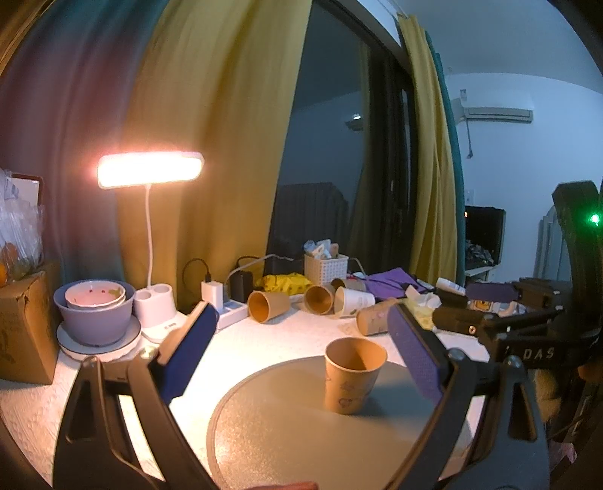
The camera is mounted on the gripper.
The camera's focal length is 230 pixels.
The camera sees the round grey mat at (286, 433) at a depth of 190mm.
The camera sees the brown paper cup at (354, 375) at a depth of 201mm.
The camera sees the point at (407, 143) at a depth of 1131mm.
The camera sees the point at (137, 346) at a depth of 291mm.
The camera sees the point at (439, 81) at a depth of 1008mm.
The camera sees the point at (429, 205) at a depth of 1081mm.
A string stretched from the brown paper cup at (354, 375) to the round grey mat at (286, 433) would measure 104mm.
